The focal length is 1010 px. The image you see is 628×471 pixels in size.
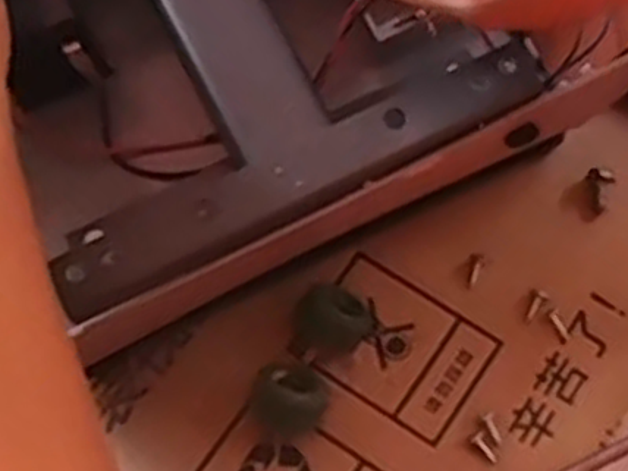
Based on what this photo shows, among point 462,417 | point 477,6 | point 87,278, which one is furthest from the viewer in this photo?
point 462,417

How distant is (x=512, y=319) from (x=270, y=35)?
14.2 centimetres

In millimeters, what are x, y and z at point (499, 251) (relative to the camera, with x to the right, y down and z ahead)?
(74, 6, 399)

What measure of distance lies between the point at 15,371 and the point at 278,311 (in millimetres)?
145

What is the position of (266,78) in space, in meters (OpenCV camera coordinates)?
(-0.016, -0.055, 0.361)

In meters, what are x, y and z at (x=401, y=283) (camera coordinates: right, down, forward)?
(0.035, 0.019, 0.403)

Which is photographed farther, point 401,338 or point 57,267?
point 401,338

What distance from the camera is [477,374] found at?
15.24 inches

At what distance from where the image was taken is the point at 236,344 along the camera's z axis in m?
0.40

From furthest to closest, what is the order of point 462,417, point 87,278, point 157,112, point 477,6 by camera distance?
point 157,112 > point 462,417 > point 87,278 > point 477,6

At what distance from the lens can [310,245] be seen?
40.6 cm

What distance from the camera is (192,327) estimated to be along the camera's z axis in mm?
404

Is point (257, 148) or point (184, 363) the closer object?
point (257, 148)

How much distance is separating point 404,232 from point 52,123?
14.4 cm

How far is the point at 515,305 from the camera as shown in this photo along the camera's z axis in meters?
0.39

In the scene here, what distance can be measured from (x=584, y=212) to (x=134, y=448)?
0.20 m

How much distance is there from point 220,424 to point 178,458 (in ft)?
0.06

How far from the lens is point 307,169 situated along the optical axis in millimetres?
344

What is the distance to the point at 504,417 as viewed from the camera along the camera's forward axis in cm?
37.9

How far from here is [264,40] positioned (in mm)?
366

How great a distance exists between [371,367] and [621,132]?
143 millimetres

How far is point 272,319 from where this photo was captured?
1.315 feet

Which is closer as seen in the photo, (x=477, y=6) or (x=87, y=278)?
(x=477, y=6)
